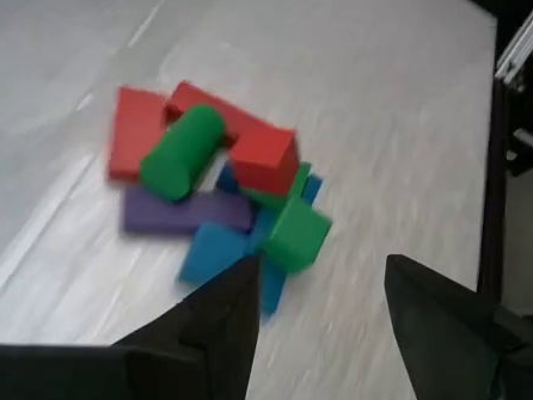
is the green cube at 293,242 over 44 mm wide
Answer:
no
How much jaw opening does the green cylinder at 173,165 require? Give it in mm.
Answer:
approximately 28 mm
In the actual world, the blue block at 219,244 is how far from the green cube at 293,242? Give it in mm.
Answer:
approximately 41 mm
